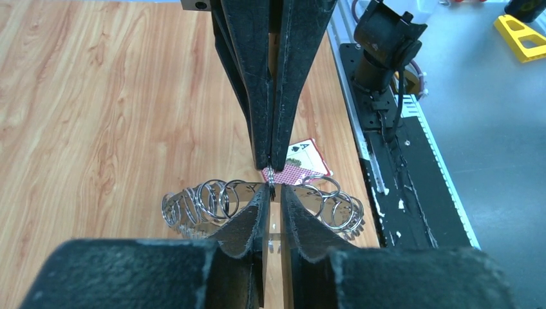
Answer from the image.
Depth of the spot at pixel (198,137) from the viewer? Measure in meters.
0.424 m

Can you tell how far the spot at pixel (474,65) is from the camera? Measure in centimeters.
55.1 cm

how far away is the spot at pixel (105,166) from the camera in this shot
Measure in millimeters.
389 mm

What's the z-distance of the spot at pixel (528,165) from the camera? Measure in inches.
17.5 in

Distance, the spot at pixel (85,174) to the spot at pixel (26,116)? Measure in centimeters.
14.9 cm

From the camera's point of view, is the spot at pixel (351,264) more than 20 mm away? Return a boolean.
true

